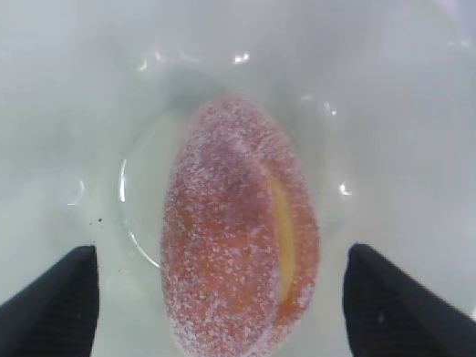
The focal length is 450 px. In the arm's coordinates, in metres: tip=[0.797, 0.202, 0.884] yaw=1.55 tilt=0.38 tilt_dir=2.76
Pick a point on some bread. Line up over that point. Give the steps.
Bread: pixel (236, 228)
Where the gripper would land: (204, 244)
Offset right in the image ~ 0.012 m
Offset up in the image ~ 0.006 m
Image right, in the arm's axes = (cos(yaw), sin(yaw)) = (cos(1.55), sin(1.55)) = (0.021, 1.000)
Image up, in the arm's axes = (-sin(yaw), cos(yaw)) = (-1.000, 0.021)
Move = offset right * image right + offset up * image up = 0.012 * (0.021, 1.000) + 0.006 * (-1.000, 0.021) = (-0.006, 0.012) m
Target = tip + move = (0.797, 0.202) + (-0.006, 0.012) = (0.791, 0.214) m
Length of the move = sqrt((-0.006)**2 + 0.012**2) = 0.013 m
Lined up before moving (within 0.02 m)? 0.013 < 0.02, so yes
